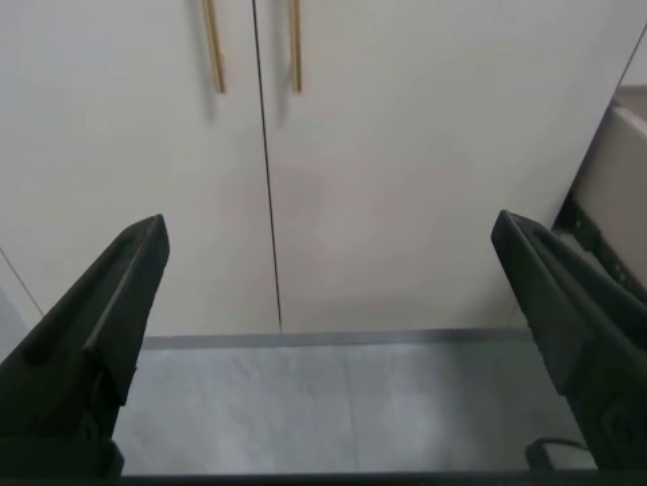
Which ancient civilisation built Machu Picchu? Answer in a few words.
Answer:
The Inca civilisation
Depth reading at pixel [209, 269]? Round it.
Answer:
68 centimetres.
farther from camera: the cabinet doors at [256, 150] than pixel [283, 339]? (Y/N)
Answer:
N.
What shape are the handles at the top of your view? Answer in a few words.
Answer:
Long, thin, straight bars
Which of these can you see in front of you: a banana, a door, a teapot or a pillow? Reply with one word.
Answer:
Door
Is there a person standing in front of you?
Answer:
No, there is no person in view.
